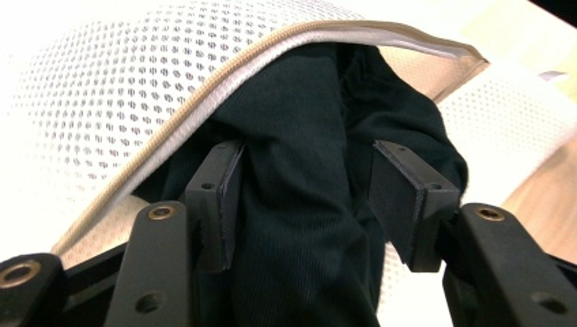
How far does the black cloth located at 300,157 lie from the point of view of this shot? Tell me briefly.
Around 3.4 inches.

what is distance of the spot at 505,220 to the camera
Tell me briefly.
Estimated at 2.6 inches.

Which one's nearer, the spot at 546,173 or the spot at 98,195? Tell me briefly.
The spot at 98,195 is closer to the camera.

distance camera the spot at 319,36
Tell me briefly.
3.9 inches or so.

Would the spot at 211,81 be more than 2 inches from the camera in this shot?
yes

